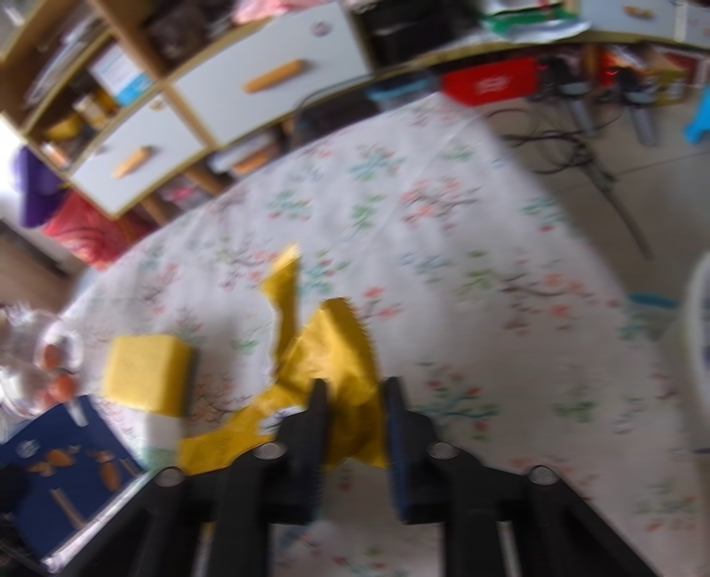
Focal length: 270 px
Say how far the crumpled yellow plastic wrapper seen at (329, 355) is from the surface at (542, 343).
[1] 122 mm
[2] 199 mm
[1]
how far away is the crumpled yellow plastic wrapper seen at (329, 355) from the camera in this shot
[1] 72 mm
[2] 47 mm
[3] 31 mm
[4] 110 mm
[4]
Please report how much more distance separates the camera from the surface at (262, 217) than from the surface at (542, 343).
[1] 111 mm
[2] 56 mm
[1]
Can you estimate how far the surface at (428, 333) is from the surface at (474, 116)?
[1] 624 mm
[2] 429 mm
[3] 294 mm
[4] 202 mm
[4]
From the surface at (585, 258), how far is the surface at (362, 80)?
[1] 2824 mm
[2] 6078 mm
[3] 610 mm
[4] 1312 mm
[3]
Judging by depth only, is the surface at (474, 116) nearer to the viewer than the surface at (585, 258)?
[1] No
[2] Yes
[1]
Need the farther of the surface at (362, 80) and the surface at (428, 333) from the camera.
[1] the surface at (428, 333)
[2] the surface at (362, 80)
[2]
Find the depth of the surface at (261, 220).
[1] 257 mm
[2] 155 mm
[1]
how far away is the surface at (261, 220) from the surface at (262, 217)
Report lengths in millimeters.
3 mm
